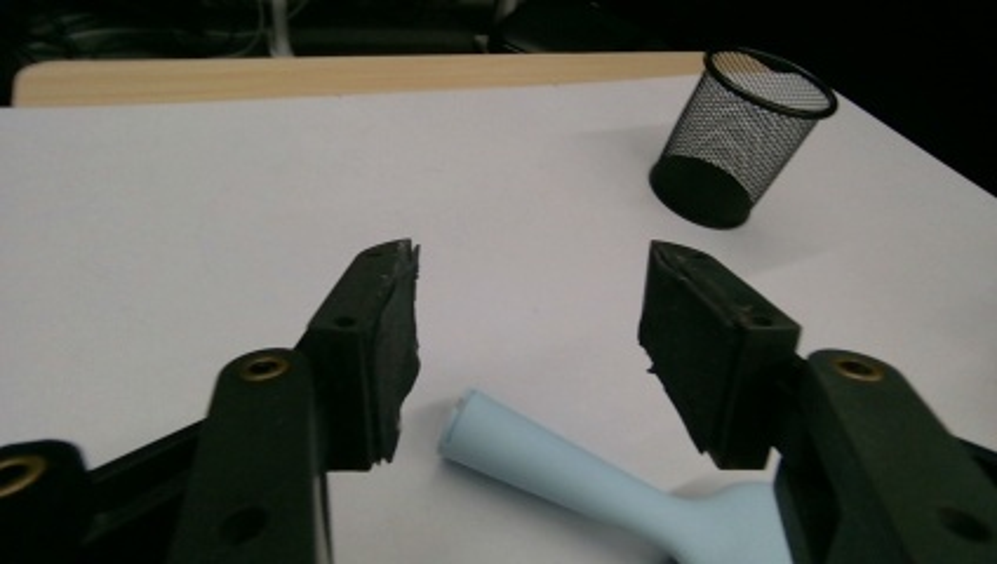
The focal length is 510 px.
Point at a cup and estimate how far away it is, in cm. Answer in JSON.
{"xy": [760, 102], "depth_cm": 30.7}
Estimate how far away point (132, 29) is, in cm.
151.0
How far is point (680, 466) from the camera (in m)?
0.24
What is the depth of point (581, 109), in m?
0.46
